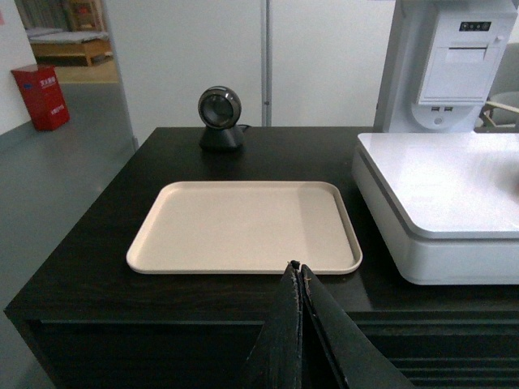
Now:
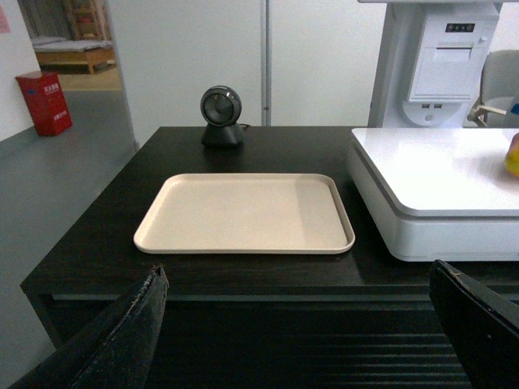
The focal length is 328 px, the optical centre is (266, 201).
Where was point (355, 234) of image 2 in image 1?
[362, 252]
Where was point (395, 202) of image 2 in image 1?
[407, 221]
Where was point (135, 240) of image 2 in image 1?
[127, 258]
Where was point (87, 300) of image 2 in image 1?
[77, 325]
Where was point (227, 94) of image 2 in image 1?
[226, 95]
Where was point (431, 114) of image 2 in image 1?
[441, 117]
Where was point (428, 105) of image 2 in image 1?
[438, 108]
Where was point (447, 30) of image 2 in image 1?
[461, 29]
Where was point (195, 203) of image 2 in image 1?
[193, 214]
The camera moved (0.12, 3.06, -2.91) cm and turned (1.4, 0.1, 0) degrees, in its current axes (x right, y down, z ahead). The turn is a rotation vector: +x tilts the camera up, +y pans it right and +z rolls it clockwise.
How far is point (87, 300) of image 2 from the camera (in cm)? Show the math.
Same point in image 1: (77, 325)
Lens distortion: small
Corrected for the turn = (77, 325) rotated by (-1.4, -0.1, 0) degrees = (74, 334)
Shift in y = 334 - 300 = 34 px
Pixels from centre = 334 - 201 = 133 px
Depth = (focal length * move down - pixels from centre * move ahead) / shift = (328 * 3.06 - 133 * (-2.91)) / 34 = (1003.68 - (-387.03)) / 34 = 1390.71 / 34 = 40.9 cm
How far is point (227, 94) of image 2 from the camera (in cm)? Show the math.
Same point in image 1: (226, 95)
Lens distortion: small
Corrected for the turn = (226, 95) rotated by (-1.4, -0.1, 0) degrees = (226, 104)
Shift in y = 104 - 94 = 10 px
Pixels from centre = 104 - 201 = -97 px
Depth = (focal length * move down - pixels from centre * move ahead) / shift = (328 * 3.06 - (-97) * (-2.91)) / 10 = (1003.68 - 282.27) / 10 = 721.41 / 10 = 72.1 cm
